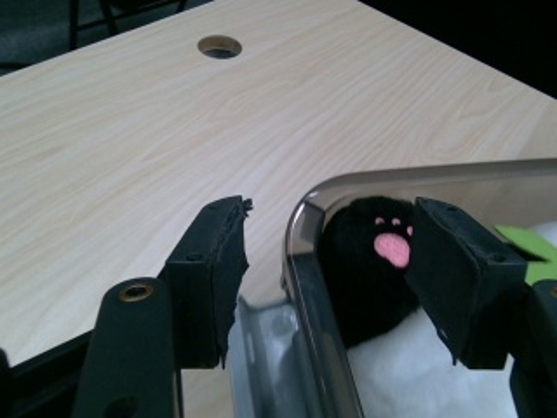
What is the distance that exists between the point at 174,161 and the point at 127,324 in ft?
0.896

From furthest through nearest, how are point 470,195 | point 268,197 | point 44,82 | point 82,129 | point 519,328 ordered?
point 44,82, point 82,129, point 268,197, point 470,195, point 519,328

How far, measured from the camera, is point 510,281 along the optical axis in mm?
69

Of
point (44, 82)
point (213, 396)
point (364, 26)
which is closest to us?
point (213, 396)

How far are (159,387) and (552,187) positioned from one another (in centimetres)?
20.5

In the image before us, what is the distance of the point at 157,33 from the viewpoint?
0.438 m

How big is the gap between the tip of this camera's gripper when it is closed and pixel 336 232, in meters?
0.029

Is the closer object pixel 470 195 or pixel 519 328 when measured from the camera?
pixel 519 328

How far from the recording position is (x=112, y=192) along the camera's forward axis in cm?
29.5

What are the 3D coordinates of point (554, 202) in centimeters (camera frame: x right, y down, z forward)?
(14.5, -0.3, 19.0)

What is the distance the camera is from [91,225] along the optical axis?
275 millimetres

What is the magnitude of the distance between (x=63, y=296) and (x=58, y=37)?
1.594 meters

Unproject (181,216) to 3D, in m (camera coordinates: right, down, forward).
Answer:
(-0.072, 0.006, 0.288)

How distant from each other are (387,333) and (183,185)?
0.721 feet

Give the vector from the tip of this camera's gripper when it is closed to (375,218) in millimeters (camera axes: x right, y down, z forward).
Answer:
(20, -4, 23)

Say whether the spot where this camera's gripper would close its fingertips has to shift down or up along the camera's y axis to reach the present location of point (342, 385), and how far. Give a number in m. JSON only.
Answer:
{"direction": "down", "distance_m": 0.044}

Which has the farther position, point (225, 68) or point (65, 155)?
point (225, 68)

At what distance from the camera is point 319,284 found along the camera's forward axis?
0.417 ft

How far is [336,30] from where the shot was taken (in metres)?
0.492

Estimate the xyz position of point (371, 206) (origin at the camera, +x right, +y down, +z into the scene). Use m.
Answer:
(0.035, -0.001, 0.141)

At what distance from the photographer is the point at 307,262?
13.2 cm

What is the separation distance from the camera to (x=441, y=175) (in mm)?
164

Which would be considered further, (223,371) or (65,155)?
(65,155)

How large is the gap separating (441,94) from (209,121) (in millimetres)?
268

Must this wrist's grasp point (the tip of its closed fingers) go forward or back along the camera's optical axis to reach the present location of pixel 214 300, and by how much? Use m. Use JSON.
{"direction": "back", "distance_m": 0.035}

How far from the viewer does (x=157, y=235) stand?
0.276m

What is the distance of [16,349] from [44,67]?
0.921 ft
